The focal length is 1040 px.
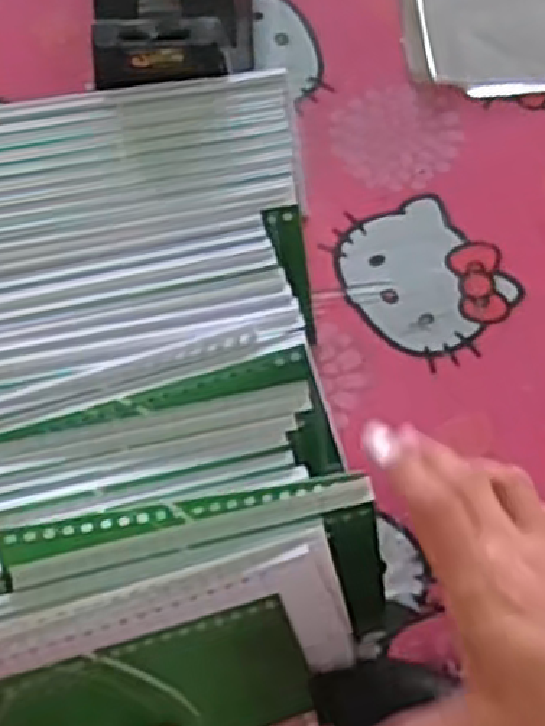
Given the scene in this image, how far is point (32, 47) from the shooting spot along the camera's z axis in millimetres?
551

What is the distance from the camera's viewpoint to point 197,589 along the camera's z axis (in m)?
0.377

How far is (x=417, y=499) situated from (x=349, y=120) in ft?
0.762

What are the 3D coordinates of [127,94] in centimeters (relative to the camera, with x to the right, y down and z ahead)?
(-6.4, -12.0, 46.1)

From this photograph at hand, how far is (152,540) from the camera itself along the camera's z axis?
38.9cm

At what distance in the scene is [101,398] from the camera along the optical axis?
40.8 cm

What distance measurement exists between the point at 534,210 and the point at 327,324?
0.122 m

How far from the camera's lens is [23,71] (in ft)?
1.787

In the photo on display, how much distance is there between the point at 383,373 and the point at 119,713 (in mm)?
179

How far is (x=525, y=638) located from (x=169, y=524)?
13.1 centimetres

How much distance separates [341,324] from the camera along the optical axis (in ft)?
1.620

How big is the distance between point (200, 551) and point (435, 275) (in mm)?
187

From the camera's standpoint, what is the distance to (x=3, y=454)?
1.334 feet

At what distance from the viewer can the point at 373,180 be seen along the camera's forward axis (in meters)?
0.519

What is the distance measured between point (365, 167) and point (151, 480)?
0.209 meters

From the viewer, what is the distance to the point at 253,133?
17.75 inches

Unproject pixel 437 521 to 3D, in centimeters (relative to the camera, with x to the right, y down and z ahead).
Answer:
(6.0, 5.6, 37.8)

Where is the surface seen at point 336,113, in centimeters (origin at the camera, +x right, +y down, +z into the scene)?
(3.3, -13.1, 53.3)
